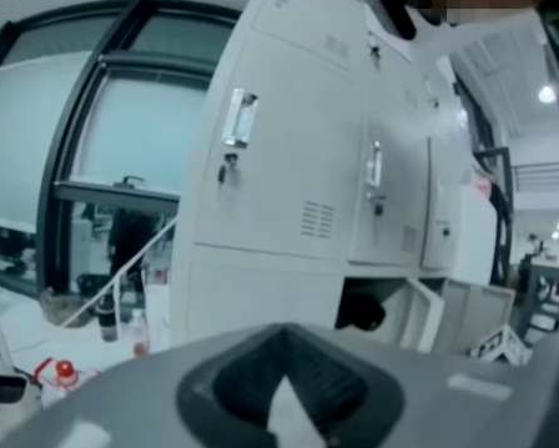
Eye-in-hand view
Estimate depth: the spot at pixel (452, 154). Answer: around 53.7 cm
Estimate depth: the spot at pixel (130, 155). Answer: around 88.2 cm
Estimate depth: the spot at pixel (141, 297). Answer: around 63.7 cm
Estimate depth: the spot at pixel (351, 84). Answer: around 37.0 cm
Estimate depth: the spot at pixel (263, 215). Answer: around 30.7 cm
Estimate depth: the spot at pixel (372, 107). Answer: around 39.0 cm
What's the depth to the spot at pixel (283, 61)? Answer: around 31.4 cm
Give me the direct distance from the spot at pixel (263, 215) to the spot at pixel (372, 107). Answer: around 37.8 cm
